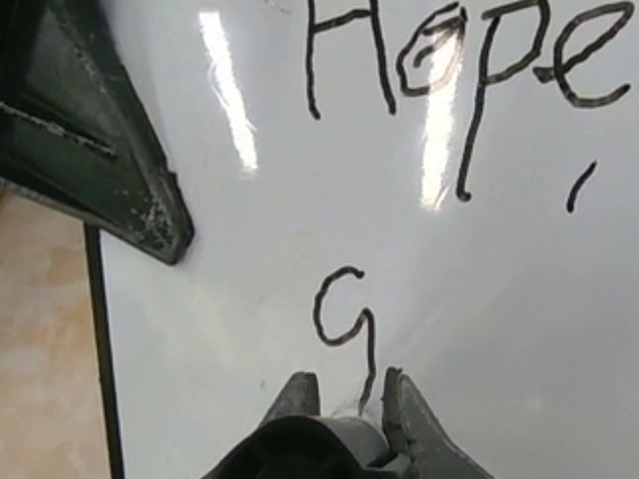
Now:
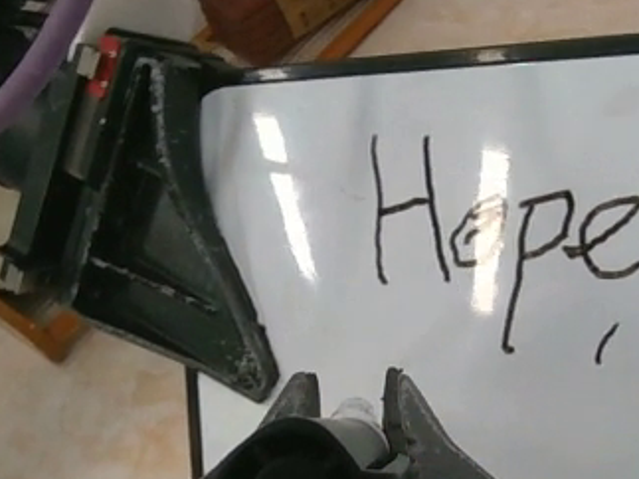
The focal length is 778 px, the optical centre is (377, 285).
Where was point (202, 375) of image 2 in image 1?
[104, 233]
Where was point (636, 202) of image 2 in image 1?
[625, 10]
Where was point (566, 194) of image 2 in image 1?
[540, 1]
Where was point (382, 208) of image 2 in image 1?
[315, 24]
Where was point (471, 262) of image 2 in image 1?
[422, 89]
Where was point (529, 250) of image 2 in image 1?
[492, 73]
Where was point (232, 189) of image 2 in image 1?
[132, 2]
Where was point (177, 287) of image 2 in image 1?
[66, 126]
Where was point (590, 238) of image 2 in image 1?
[567, 57]
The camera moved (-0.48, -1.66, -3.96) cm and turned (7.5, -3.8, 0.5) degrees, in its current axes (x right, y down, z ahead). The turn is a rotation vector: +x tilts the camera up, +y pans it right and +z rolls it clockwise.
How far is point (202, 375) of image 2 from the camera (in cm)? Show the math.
Same point in image 1: (104, 233)
Lens distortion: small
Without the rotation = (104, 233) rotated by (-7.5, 3.8, -0.5) degrees = (161, 337)
Disparity in x = 161 − 202 = -41 px
Pixels from centre = 161 − 377 = -216 px
Depth = (focal length × move right − pixels from centre × move ahead) / disparity = (778 × (-0.48) − (-216) × (-3.96)) / (-41) = (-373.44 − 855.36) / (-41) = -1228.8 / (-41) = 30.0 cm
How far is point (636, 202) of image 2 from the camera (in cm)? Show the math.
Same point in image 1: (625, 10)
Lens distortion: small
Without the rotation = (625, 10) rotated by (-7.5, 3.8, -0.5) degrees = (671, 113)
Disparity in y = 113 − 202 = -89 px
Pixels from centre = 113 − 285 = -172 px
Depth = (focal length × move down − pixels from centre × move ahead) / disparity = (778 × (-1.66) − (-172) × (-3.96)) / (-89) = (-1291.48 − 681.12) / (-89) = -1972.6 / (-89) = 22.2 cm
